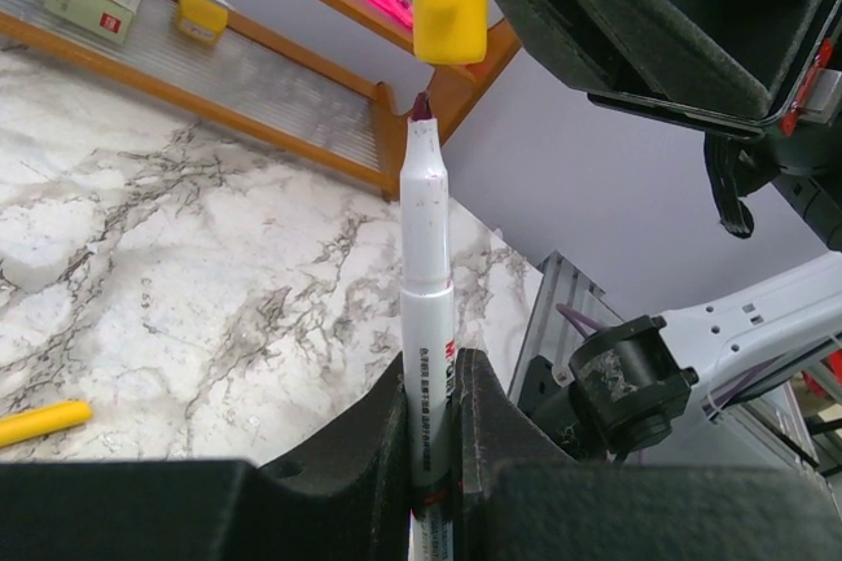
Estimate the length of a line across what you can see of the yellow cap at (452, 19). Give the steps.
True size ≈ 1.0 cm
Edge pixels: (413, 19), (486, 19)
Size in the image = 486 - 413 = 73 px
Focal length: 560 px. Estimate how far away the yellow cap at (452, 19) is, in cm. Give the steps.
Distance = focal length * true size / size in the image = 560 * 1.0 / 73 = 7.7 cm
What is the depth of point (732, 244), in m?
0.69
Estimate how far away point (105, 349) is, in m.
0.32
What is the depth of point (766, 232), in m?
0.67
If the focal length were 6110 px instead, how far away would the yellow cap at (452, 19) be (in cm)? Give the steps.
Distance = focal length * true size / size in the image = 6110 * 1.0 / 73 = 83.7 cm
